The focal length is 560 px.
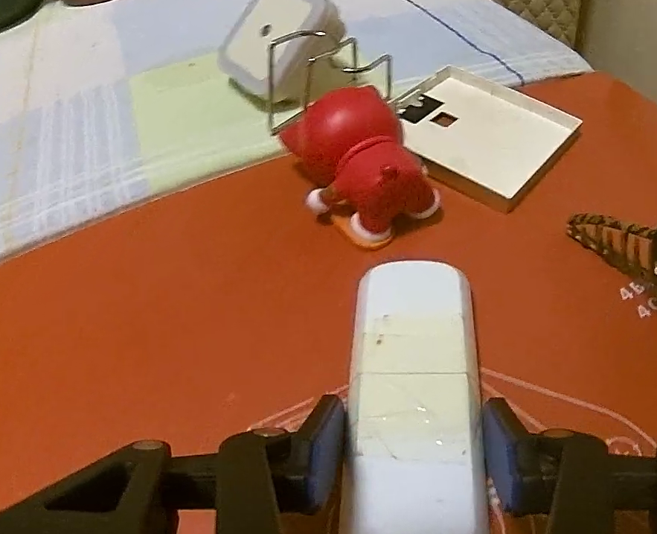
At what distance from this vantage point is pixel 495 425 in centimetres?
12.6

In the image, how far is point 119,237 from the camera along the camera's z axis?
23.7 cm

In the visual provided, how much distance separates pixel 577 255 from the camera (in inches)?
8.48

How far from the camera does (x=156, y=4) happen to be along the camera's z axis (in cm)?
42.6

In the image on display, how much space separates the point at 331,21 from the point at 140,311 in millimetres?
175

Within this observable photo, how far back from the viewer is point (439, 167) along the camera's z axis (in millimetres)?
247

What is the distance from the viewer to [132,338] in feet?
0.66

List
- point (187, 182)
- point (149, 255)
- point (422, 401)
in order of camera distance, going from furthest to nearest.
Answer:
point (187, 182) > point (149, 255) > point (422, 401)

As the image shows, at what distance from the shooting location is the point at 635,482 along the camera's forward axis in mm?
80

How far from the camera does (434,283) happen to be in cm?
18.8

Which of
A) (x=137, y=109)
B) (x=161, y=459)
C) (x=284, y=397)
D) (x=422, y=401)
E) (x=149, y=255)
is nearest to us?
(x=161, y=459)

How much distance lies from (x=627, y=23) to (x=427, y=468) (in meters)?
0.89

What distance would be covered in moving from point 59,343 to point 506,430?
0.17 m

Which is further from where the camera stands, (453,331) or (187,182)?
(187,182)

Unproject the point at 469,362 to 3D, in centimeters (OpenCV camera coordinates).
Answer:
(4.1, 2.8, 15.8)

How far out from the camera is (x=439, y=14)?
38.4cm

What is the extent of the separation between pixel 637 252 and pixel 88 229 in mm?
239

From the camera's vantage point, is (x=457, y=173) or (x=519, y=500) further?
(x=457, y=173)

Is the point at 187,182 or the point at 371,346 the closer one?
the point at 371,346

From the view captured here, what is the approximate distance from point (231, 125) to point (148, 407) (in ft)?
0.54

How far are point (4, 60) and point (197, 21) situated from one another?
0.566 ft

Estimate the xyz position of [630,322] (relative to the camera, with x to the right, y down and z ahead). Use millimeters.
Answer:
(115, 21, 190)

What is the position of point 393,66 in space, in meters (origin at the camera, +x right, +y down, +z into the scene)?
(0.037, -0.124, 0.327)
